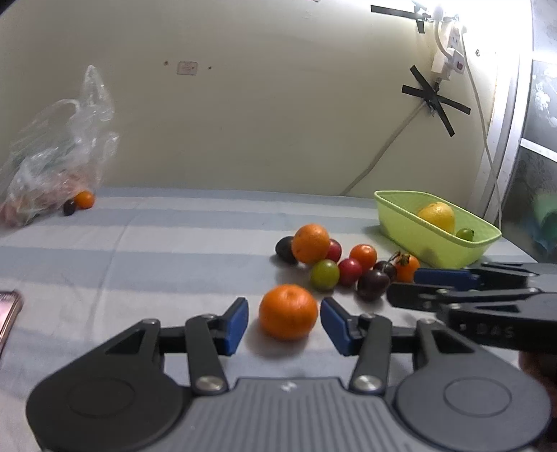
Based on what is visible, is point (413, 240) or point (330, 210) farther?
point (330, 210)

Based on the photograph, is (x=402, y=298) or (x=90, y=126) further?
(x=90, y=126)

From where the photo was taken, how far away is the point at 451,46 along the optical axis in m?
0.371

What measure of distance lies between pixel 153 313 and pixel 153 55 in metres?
0.410

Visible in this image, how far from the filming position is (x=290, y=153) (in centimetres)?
48.1

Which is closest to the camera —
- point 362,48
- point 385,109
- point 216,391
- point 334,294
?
point 216,391

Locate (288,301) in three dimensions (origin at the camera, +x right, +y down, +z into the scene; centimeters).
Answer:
(0.6, 4.9, 17.1)

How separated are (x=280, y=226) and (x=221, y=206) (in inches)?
3.90

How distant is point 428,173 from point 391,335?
59.0 cm

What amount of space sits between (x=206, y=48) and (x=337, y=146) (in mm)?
304

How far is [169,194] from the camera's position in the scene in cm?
41.5

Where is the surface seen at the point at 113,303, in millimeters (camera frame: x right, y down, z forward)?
(-133, 60, 178)

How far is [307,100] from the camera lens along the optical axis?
0.441 metres

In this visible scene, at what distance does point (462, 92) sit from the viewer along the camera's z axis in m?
0.476

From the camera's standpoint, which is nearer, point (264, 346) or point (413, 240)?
point (264, 346)

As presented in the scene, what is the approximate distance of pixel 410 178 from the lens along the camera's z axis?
556mm

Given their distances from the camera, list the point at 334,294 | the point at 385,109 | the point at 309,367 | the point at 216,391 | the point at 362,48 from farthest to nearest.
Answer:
the point at 385,109 → the point at 362,48 → the point at 334,294 → the point at 309,367 → the point at 216,391

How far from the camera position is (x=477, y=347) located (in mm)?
59

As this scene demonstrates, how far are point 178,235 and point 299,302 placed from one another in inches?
7.04

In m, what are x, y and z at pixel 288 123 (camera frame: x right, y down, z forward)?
(0.017, -0.183, 0.455)

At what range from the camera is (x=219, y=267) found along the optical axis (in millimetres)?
245

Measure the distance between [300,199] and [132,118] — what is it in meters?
0.332

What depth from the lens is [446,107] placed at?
48.9 cm
